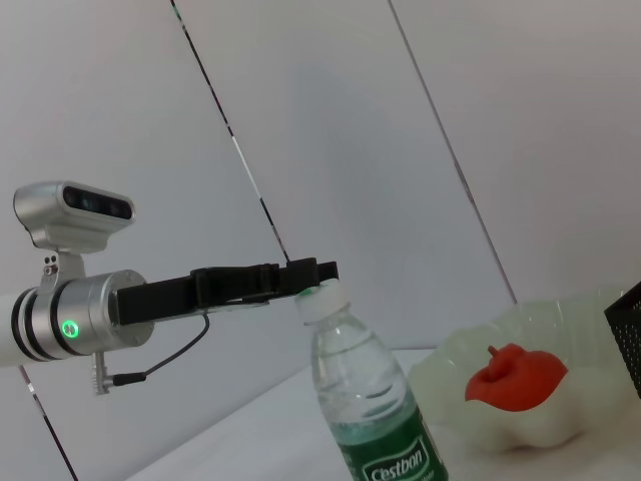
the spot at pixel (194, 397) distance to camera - 36.0 in
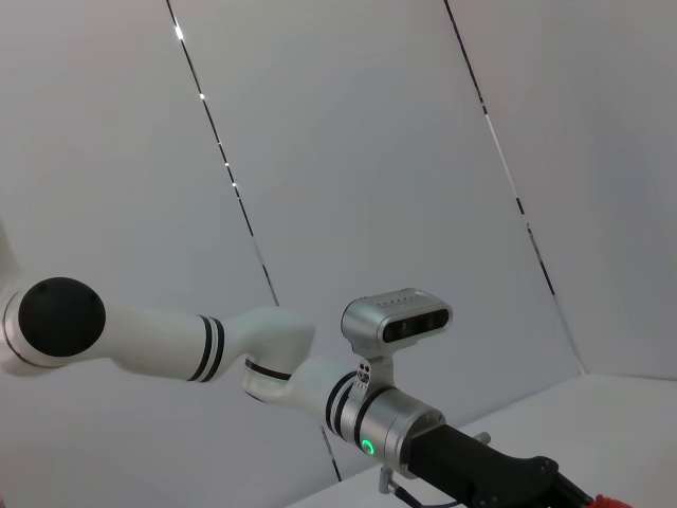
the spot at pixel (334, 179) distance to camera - 38.5 in
